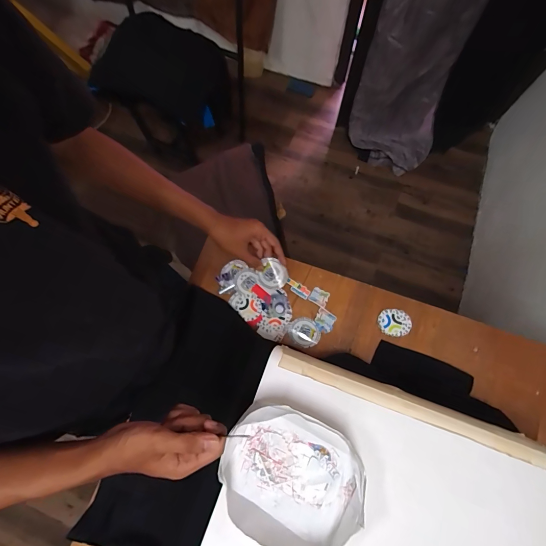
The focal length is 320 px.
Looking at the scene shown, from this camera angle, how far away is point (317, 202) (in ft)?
5.54

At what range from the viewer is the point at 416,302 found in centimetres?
69.3

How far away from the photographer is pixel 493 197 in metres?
1.72

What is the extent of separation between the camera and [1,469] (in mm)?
328

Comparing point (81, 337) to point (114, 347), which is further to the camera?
point (114, 347)

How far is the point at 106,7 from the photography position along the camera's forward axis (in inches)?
71.42

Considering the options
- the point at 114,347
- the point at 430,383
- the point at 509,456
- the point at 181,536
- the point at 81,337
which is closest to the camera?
the point at 81,337

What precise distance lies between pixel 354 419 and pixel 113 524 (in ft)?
1.56

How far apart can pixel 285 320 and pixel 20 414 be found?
461 mm

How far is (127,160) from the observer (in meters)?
0.48

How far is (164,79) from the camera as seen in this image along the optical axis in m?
1.53

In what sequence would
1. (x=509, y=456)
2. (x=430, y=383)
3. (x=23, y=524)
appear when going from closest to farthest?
(x=509, y=456) < (x=430, y=383) < (x=23, y=524)

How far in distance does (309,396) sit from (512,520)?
1.007ft

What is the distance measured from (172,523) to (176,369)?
280mm

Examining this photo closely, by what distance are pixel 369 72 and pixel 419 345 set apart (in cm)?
131.3

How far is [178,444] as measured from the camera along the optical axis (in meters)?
0.34

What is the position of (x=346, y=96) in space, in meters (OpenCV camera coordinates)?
(0.375, -0.900, 1.628)

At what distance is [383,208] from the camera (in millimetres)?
1646

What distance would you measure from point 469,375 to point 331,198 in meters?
1.21

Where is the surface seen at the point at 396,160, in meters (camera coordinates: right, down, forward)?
(0.656, -0.594, 1.697)

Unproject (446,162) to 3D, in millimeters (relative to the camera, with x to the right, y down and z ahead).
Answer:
(948, -603, 1746)

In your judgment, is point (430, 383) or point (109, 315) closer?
point (109, 315)
